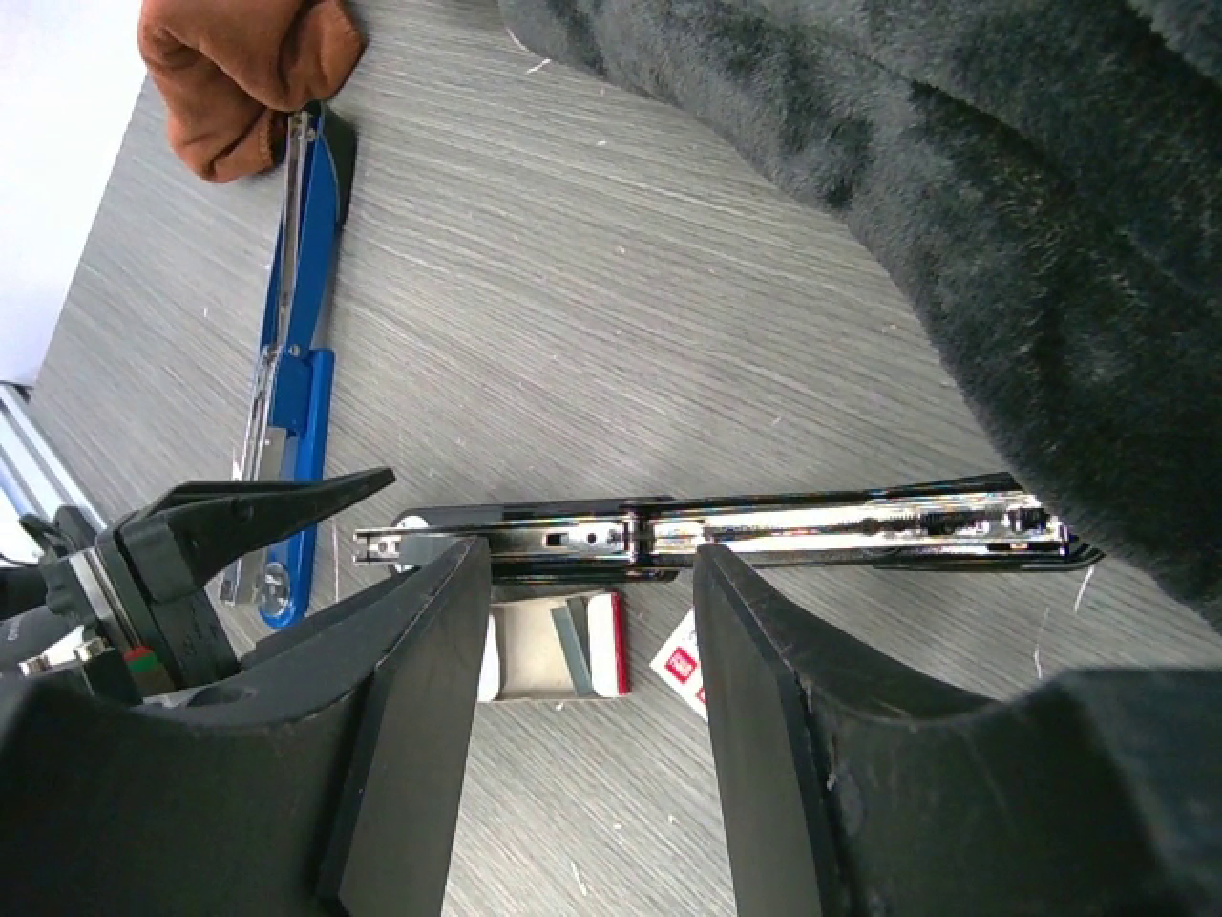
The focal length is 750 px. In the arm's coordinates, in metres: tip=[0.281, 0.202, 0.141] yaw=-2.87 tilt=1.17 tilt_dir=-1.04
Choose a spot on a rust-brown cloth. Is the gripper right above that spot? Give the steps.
Rust-brown cloth: pixel (235, 65)
Going straight down, the gripper lands at: (796, 589)
Gap right in the picture ≈ -0.269 m
Gap up in the picture ≈ 0.287 m
Picture right, in the arm's axes = (cos(yaw), sin(yaw)) = (cos(-2.87), sin(-2.87)) = (-0.963, -0.268)
Picture up, in the arm's axes = (-sin(yaw), cos(yaw)) = (0.268, -0.963)
Move = gap right × picture right + gap up × picture up = -0.269 × (-0.963, -0.268) + 0.287 × (0.268, -0.963) = (0.336, -0.204) m
New position = tip + move = (0.281, 0.202) + (0.336, -0.204) = (0.617, -0.002) m
Distance to move = √(0.336² + (-0.204)²) = 0.393 m
Lined up (within 0.02 m)? 0.393 ≥ 0.02, so no
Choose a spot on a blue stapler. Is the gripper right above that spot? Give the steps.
Blue stapler: pixel (294, 371)
Going straight down, the gripper lands at: (796, 589)
Gap right in the picture ≈ -0.257 m
Gap up in the picture ≈ 0.122 m
Picture right, in the arm's axes = (cos(yaw), sin(yaw)) = (cos(-2.87), sin(-2.87)) = (-0.963, -0.268)
Picture up, in the arm's axes = (-sin(yaw), cos(yaw)) = (0.268, -0.963)
Move = gap right × picture right + gap up × picture up = -0.257 × (-0.963, -0.268) + 0.122 × (0.268, -0.963) = (0.280, -0.049) m
New position = tip + move = (0.281, 0.202) + (0.280, -0.049) = (0.561, 0.153) m
Distance to move = √(0.280² + (-0.049)²) = 0.284 m
Lined up (within 0.02 m)? 0.284 ≥ 0.02, so no
